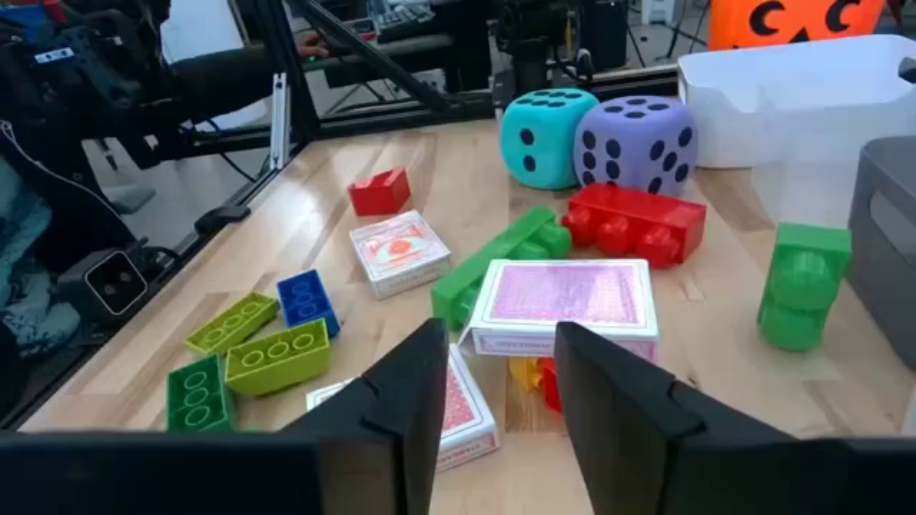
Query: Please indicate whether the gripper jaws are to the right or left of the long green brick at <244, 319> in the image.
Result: right
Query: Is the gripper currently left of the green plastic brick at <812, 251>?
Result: Yep
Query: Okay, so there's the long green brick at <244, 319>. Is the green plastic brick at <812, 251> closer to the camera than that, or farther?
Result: closer
